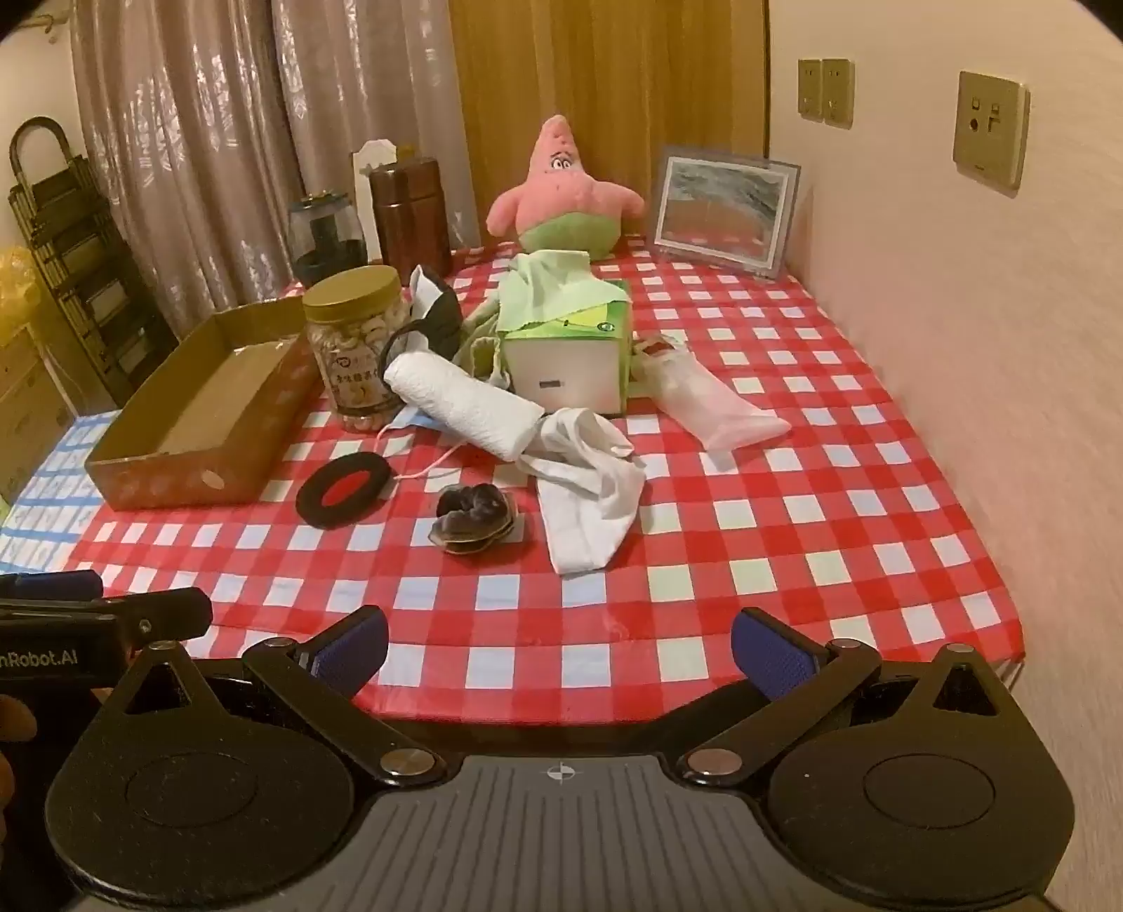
Of the rolled white towel and the pink starfish plush, the more distant from the viewpoint is the pink starfish plush.
Of the empty cardboard box @ (196, 414) and the nut jar, the more distant from the viewpoint is the empty cardboard box.
Of the white cloth @ (589, 483) and the green cloth @ (554, 287), the more distant from the viewpoint is the green cloth.
Of the tissue box @ (568, 358) and the dark scrunchie, the more distant from the viewpoint is the tissue box.
The true width of the dark scrunchie is 0.054 metres.
The rolled white towel is roughly 0.044 metres across.
